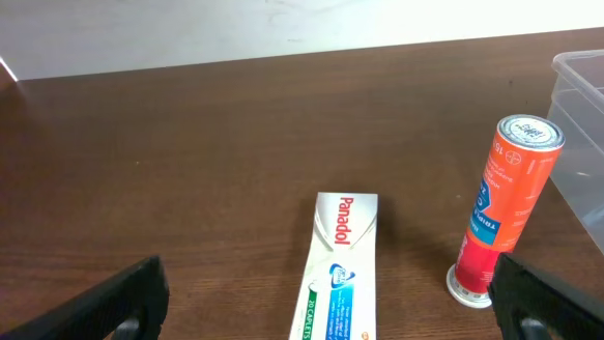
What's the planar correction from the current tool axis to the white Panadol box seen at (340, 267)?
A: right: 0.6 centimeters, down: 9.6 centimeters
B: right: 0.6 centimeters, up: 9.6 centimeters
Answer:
A: right: 0.6 centimeters, down: 9.6 centimeters
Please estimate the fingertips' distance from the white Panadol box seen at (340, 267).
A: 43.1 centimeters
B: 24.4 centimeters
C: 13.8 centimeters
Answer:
C: 13.8 centimeters
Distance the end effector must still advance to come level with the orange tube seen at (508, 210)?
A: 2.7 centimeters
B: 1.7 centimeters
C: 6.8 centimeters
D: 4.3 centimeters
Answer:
C: 6.8 centimeters
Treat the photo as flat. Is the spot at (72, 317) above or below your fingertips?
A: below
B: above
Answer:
A: below
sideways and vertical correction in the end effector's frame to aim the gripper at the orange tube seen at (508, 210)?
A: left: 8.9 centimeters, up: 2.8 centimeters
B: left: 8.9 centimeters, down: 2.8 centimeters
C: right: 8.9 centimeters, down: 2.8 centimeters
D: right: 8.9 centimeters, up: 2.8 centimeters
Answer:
C: right: 8.9 centimeters, down: 2.8 centimeters
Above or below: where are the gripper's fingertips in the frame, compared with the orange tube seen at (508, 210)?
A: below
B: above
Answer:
A: below
